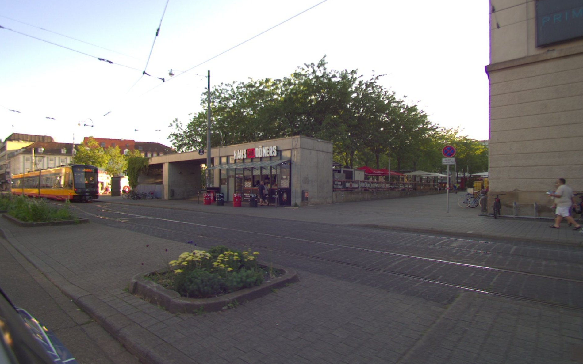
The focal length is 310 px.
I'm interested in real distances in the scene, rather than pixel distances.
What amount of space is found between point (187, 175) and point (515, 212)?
3001cm

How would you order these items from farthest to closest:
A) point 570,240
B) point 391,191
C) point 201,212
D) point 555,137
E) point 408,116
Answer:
1. point 408,116
2. point 391,191
3. point 201,212
4. point 555,137
5. point 570,240

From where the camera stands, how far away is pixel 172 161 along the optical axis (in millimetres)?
32042

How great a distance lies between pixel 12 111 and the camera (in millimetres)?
16214

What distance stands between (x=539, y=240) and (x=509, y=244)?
853 mm

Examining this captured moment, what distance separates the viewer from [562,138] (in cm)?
1282

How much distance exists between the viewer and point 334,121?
2713 cm

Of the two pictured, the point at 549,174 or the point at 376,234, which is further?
the point at 549,174

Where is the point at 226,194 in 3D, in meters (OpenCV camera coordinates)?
(-5.54, 1.05, 25.88)

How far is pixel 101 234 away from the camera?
880 cm

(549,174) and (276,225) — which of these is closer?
(276,225)

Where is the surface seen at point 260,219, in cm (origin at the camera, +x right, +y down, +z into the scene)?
(-135, 161, 1337)

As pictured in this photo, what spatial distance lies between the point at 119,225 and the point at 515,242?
39.4 feet

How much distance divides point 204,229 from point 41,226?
5.49 meters

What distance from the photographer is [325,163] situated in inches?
901

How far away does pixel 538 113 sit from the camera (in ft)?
43.8

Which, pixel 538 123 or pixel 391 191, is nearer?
pixel 538 123

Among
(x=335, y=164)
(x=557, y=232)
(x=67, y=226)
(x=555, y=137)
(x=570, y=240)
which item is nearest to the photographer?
(x=570, y=240)

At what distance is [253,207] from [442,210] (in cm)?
1135

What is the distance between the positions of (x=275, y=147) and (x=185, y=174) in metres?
16.3

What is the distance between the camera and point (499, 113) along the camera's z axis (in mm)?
14255

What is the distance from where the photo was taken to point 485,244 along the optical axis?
25.0 ft

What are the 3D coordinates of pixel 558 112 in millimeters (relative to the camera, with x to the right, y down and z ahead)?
(11114, -2821, 12902)
